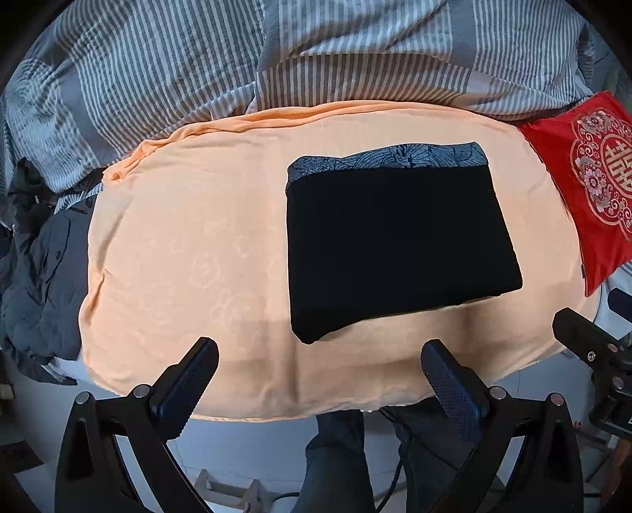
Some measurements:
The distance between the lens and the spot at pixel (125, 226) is 338 millimeters.
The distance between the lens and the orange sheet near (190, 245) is 332 millimeters.
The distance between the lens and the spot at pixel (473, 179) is 240 millimeters.
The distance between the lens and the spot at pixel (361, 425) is 484 millimeters.
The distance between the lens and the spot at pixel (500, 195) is 321 millimeters.
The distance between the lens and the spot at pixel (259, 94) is 329 millimeters.
